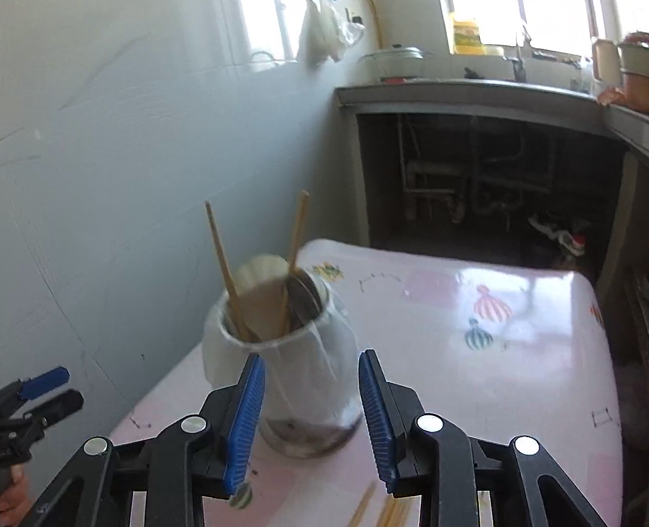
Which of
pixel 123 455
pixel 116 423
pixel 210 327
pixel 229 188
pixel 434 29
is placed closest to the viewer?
pixel 123 455

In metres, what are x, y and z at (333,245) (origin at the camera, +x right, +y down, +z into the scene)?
(0.018, -0.037, 0.680)

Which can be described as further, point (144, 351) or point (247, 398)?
point (144, 351)

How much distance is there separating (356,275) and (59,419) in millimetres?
495

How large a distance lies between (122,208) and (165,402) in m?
0.39

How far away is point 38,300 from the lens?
0.41m

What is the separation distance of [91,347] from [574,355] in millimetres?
821

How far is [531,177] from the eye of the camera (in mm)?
1137

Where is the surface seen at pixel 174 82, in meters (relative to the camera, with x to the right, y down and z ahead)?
(-0.318, -0.396, 0.575)

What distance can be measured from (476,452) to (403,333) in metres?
0.38

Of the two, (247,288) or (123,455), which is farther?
(247,288)

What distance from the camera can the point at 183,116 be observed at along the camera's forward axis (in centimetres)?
61.9

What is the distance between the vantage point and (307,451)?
297 millimetres

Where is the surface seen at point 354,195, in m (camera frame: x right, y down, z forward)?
(0.123, -0.282, 1.334)

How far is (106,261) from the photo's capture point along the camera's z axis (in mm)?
531

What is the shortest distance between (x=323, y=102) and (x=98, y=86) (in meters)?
0.77

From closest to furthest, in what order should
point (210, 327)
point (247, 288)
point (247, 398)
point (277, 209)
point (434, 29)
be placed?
point (247, 398)
point (210, 327)
point (247, 288)
point (277, 209)
point (434, 29)

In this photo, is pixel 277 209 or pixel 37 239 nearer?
pixel 37 239

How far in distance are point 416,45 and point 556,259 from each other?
1.14 metres

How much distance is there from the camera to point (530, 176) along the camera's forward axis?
1.14 metres

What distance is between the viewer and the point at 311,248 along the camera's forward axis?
683 millimetres

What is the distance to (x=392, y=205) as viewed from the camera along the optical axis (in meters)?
1.58

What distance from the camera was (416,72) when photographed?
1181mm
